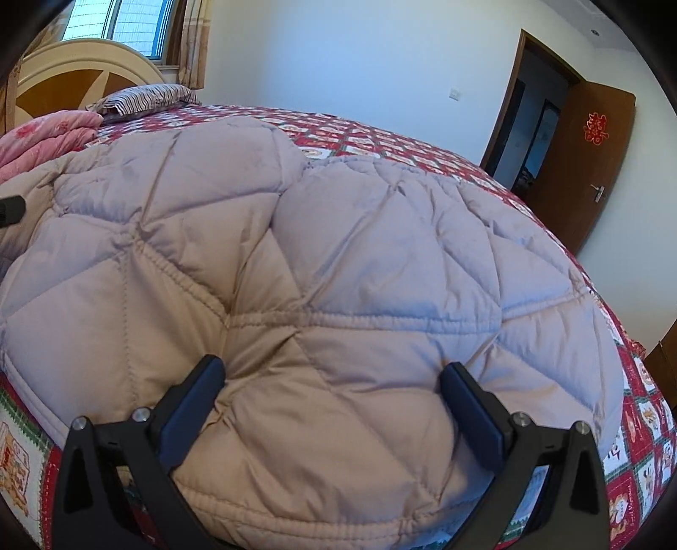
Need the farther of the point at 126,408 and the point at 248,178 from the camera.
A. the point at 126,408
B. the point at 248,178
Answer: B.
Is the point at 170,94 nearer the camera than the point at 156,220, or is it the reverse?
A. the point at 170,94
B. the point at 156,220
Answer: B.
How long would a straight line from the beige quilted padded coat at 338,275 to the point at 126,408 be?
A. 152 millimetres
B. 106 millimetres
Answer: B.
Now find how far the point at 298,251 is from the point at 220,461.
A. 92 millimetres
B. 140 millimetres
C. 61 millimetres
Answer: A.
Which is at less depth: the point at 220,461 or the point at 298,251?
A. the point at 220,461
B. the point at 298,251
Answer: A.
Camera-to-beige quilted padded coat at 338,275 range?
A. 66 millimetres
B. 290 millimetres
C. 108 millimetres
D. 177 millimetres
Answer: C.
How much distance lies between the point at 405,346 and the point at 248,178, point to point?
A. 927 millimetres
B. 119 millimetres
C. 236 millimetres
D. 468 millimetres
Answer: B.
